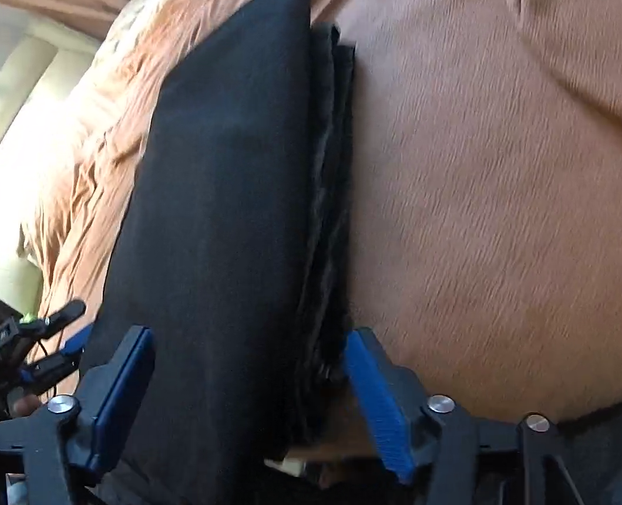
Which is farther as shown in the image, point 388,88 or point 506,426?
point 388,88

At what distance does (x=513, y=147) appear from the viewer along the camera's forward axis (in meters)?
0.126

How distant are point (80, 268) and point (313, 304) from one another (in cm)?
73.0

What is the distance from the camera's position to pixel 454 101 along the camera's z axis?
15.1 cm

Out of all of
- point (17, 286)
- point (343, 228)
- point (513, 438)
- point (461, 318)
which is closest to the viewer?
point (513, 438)

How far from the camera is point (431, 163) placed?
152 millimetres

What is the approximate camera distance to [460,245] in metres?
0.133

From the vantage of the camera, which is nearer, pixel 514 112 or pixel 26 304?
pixel 514 112

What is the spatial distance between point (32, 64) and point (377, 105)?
64.44 inches

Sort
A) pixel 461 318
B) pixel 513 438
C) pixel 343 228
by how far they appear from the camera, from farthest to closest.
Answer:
pixel 343 228 > pixel 461 318 > pixel 513 438

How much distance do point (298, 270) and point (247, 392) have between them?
0.054m

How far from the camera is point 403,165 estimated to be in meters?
0.162

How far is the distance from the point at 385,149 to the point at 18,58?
1.684 meters

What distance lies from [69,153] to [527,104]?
39.63 inches

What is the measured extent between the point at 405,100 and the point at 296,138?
0.059m

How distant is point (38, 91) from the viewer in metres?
1.094

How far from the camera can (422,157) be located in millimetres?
156

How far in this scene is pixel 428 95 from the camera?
0.161 m

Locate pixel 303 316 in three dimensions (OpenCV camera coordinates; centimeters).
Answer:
(-0.3, 2.7, 15.7)

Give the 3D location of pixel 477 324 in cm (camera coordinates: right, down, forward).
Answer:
(5.9, 2.5, 12.0)

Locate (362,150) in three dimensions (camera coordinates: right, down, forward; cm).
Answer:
(2.6, -5.0, 18.1)

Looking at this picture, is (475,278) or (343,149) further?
(343,149)

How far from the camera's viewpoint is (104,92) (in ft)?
2.904
